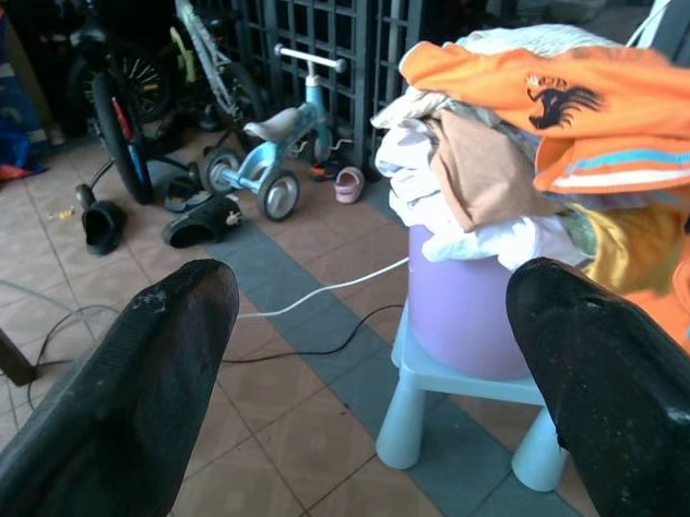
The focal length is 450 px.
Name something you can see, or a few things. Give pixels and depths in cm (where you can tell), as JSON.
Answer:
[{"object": "metal grille", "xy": [324, 43]}, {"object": "plastic stool", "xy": [403, 424], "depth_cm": 82.7}]

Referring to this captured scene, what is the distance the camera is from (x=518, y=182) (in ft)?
1.324

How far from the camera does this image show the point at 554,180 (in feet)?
1.118

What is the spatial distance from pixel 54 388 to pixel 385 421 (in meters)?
0.851

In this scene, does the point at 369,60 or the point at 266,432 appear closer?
the point at 266,432

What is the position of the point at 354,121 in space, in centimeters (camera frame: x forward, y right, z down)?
(158.3, 3.5, -48.6)

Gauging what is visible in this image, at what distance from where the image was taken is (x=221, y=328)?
94 mm

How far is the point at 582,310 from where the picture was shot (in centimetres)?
7.4

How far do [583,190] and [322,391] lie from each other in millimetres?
795

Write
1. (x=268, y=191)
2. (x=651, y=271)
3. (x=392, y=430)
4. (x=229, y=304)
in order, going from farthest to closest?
(x=268, y=191), (x=392, y=430), (x=651, y=271), (x=229, y=304)

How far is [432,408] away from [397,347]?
0.493 feet

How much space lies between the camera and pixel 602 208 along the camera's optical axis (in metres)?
0.400

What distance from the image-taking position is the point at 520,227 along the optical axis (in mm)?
413

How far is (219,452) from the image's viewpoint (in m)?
0.908

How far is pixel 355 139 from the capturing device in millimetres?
1598

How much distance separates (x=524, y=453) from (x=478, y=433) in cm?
11.1

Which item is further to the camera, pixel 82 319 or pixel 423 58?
pixel 82 319

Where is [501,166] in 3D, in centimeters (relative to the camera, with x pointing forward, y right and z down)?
(41.1, 14.5, -8.6)
